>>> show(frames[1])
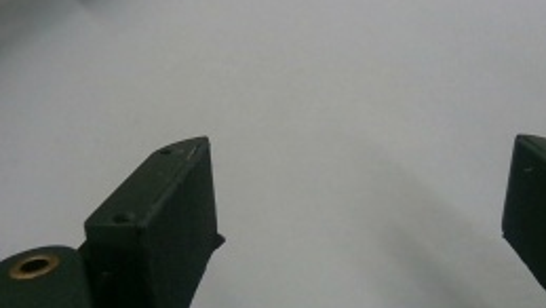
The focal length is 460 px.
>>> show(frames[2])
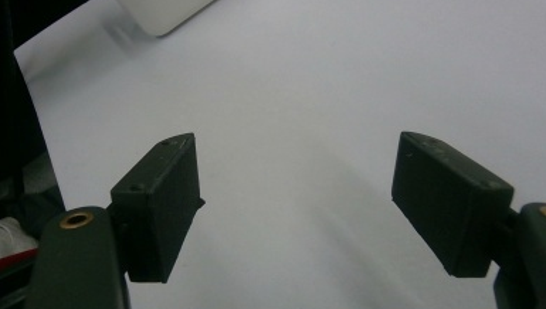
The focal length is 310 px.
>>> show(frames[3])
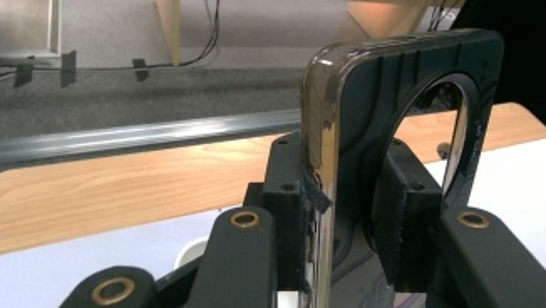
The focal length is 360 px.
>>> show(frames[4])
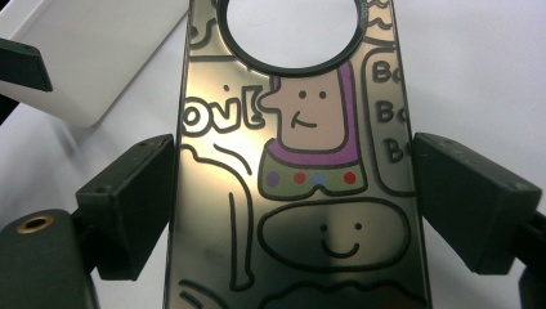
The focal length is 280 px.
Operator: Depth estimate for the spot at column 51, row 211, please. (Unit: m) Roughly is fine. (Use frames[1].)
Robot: about 0.24 m
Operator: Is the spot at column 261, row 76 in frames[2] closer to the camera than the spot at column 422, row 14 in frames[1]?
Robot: no
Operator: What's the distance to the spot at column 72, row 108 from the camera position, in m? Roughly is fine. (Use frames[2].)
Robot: about 0.32 m
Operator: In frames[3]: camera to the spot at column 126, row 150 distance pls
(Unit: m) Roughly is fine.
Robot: about 1.22 m
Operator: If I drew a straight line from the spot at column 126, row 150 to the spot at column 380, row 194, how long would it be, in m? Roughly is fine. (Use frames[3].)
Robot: about 1.24 m
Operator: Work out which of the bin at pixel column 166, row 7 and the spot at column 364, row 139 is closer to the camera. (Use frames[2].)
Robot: the spot at column 364, row 139
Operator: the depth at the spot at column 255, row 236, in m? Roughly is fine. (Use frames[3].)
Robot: about 0.07 m
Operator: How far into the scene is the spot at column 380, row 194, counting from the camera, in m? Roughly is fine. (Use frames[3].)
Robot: about 0.08 m
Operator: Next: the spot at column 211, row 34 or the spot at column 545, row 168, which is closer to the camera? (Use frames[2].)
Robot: the spot at column 545, row 168
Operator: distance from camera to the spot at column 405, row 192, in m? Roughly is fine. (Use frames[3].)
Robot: about 0.07 m
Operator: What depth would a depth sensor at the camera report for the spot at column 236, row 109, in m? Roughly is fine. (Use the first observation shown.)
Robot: about 0.23 m
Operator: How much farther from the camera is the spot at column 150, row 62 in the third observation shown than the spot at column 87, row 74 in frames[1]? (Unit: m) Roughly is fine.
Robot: 1.25 m
